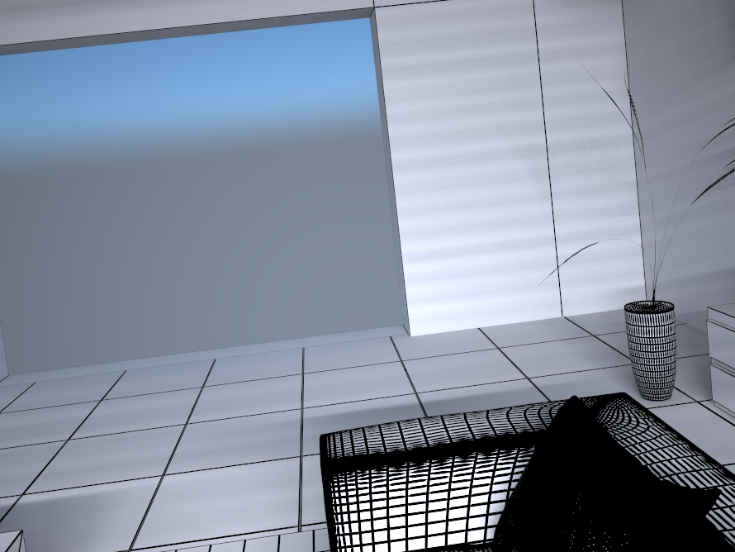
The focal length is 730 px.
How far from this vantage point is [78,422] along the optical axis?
406cm

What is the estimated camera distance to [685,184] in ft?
14.3

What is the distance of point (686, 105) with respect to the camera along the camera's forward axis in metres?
4.19

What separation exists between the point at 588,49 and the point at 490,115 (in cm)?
80

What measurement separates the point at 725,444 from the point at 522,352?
1553 mm

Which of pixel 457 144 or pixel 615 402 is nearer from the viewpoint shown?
pixel 615 402

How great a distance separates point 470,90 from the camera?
15.7ft

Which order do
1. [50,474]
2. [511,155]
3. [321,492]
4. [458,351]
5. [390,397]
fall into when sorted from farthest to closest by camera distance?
[511,155] > [458,351] > [390,397] > [50,474] > [321,492]

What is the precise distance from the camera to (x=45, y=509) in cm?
306

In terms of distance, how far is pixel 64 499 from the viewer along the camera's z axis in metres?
3.13

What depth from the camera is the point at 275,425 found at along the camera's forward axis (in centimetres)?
370

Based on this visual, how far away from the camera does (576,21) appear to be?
15.7 ft

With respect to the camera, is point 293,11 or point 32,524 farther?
point 293,11

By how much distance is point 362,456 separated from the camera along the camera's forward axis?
6.18 ft

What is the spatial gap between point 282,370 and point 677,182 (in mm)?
2687

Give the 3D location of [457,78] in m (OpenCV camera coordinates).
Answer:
(0.60, -1.31, 4.77)

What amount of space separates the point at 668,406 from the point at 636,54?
8.05 feet

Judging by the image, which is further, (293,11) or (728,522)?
(293,11)

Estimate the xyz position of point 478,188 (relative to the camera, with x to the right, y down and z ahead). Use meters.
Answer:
(0.75, -0.59, 4.91)

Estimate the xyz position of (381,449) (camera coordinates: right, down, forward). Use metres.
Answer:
(0.03, 0.44, 1.91)

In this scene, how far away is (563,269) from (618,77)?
1362mm

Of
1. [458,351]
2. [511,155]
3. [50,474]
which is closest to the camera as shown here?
[50,474]

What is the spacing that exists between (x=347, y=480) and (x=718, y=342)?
2.03m
